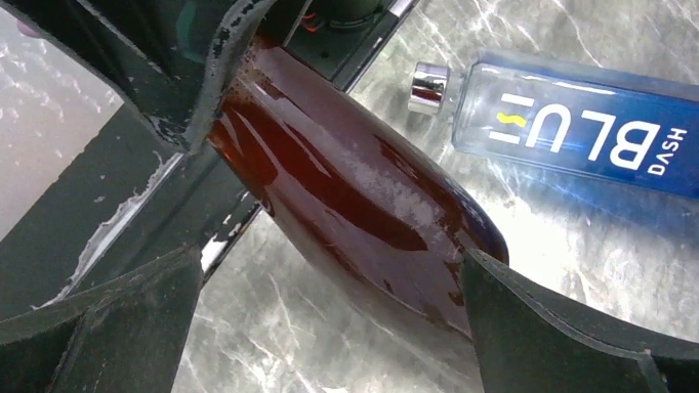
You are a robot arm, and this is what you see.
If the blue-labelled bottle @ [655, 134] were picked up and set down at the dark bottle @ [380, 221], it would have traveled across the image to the left.
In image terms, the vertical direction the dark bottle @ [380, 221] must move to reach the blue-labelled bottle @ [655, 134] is up.
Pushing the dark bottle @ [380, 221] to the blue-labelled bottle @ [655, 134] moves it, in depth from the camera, farther
